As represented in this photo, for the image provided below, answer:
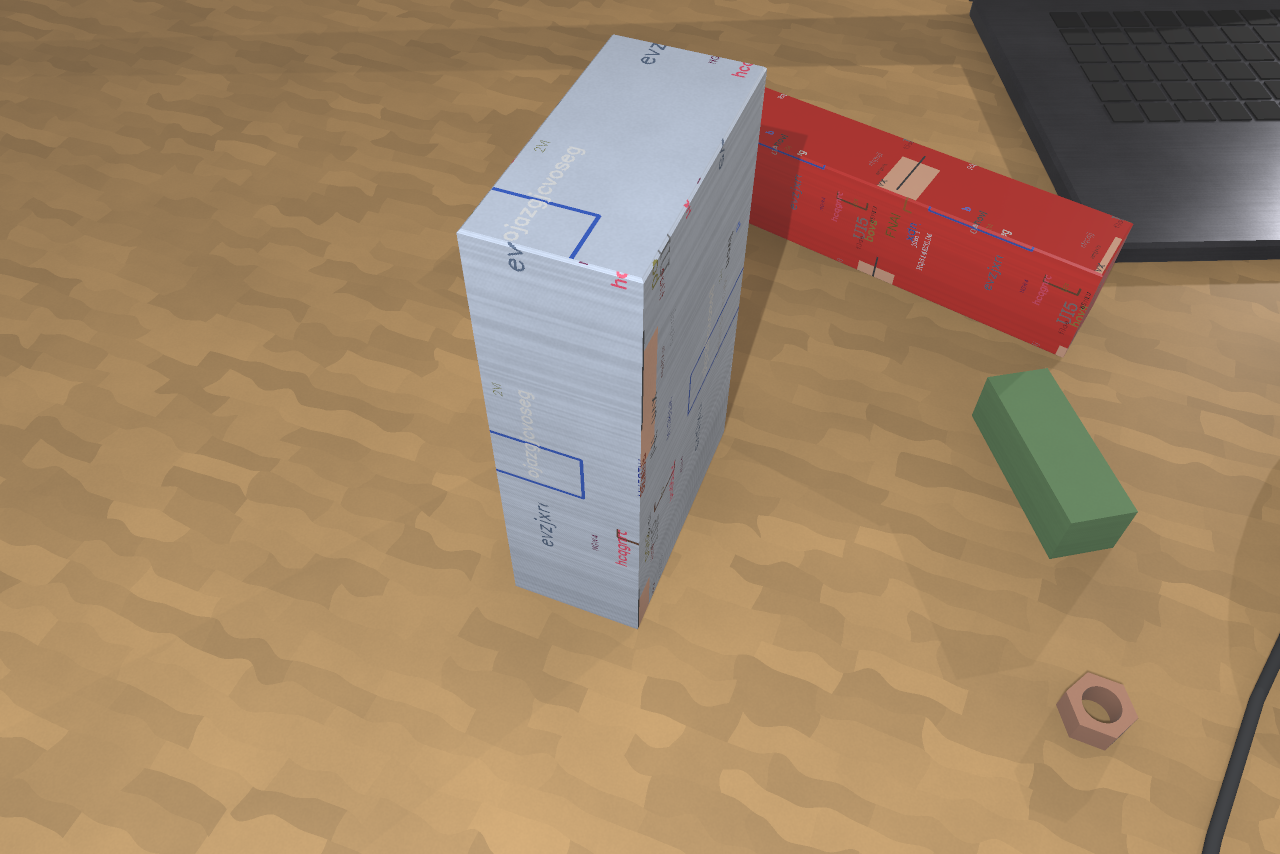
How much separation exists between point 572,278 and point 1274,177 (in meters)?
0.428

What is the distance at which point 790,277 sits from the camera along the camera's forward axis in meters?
0.456

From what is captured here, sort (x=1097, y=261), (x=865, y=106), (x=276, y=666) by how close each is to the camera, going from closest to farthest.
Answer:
(x=276, y=666) → (x=1097, y=261) → (x=865, y=106)

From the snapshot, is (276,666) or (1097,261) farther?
(1097,261)

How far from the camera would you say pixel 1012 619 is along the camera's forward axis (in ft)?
1.134

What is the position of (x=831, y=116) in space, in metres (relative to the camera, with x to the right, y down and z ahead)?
(0.088, -0.142, 0.456)

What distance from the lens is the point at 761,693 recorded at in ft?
1.074

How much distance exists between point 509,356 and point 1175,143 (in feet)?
1.357

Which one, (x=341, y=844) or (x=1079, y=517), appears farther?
(x=1079, y=517)

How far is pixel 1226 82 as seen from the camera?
54.2cm

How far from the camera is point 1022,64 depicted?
0.551 metres

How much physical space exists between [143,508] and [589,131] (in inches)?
9.21

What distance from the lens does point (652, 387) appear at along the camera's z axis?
256mm

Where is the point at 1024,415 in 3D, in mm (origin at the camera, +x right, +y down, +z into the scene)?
(144, -4, 374)

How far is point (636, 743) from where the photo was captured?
1.038 feet

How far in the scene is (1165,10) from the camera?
59.1 centimetres

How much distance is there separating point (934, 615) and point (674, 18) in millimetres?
412
